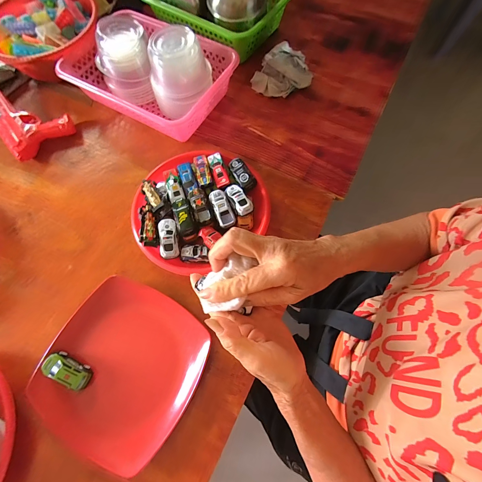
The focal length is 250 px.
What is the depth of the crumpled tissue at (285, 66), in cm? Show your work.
Edge pixels: (301, 51), (267, 97)
Actual size ≈ 11.7 cm
Size in the image = sqrt((301 - 267)^2 + (97 - 51)^2) = 57 px
Depth = focal length * actual size / size in the image = 250 * 11.7 / 57 = 51.3 cm
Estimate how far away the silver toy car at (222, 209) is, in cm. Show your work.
Edge pixels: (213, 190), (230, 227)
Actual size ≈ 6.6 cm
Size in the image = sqrt((230 - 213)^2 + (227 - 190)^2) = 41 px
Depth = focal length * actual size / size in the image = 250 * 6.6 / 41 = 40.2 cm
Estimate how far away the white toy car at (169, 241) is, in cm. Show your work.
Edge pixels: (165, 218), (170, 259)
Actual size ≈ 6.5 cm
Size in the image = sqrt((170 - 165)^2 + (259 - 218)^2) = 41 px
Depth = focal length * actual size / size in the image = 250 * 6.5 / 41 = 39.6 cm
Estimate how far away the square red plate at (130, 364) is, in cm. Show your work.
Edge pixels: (172, 299), (71, 449)
Actual size ≈ 25.5 cm
Size in the image = sqrt((172 - 71)^2 + (449 - 299)^2) = 181 px
Depth = focal length * actual size / size in the image = 250 * 25.5 / 181 = 35.2 cm
